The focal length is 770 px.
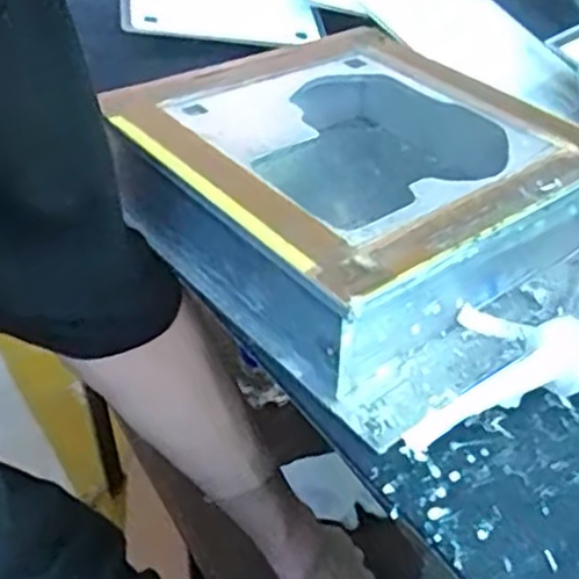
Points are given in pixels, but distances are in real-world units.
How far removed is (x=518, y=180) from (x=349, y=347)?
0.398 feet

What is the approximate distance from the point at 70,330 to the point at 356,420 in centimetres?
15.7

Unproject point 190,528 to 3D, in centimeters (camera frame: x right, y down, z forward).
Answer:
(-9.1, 22.5, 74.8)

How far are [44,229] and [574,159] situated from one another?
0.812 ft

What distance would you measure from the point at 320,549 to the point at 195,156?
32.5cm

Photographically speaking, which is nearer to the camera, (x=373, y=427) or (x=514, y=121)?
(x=373, y=427)

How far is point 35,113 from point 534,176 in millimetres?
221

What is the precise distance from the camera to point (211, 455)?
0.469 metres

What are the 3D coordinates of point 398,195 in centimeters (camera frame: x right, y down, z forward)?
(6.5, -5.6, 45.2)

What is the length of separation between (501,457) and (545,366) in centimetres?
4.1

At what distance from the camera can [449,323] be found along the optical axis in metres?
0.354

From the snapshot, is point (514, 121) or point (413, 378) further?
point (514, 121)

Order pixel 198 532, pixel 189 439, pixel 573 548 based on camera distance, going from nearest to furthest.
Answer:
pixel 573 548, pixel 189 439, pixel 198 532

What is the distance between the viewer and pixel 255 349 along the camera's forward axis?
14.13 inches

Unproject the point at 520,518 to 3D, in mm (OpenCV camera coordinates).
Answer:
(86, 85, 283)

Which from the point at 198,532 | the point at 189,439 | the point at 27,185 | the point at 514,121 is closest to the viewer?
the point at 27,185

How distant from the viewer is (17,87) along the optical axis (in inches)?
11.11

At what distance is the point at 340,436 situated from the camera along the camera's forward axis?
316 millimetres

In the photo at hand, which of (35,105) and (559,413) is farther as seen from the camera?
(559,413)

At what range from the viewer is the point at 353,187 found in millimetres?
458

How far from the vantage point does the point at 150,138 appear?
1.215 feet

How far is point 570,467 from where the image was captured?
29.8 centimetres

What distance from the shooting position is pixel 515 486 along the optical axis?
29.4 centimetres
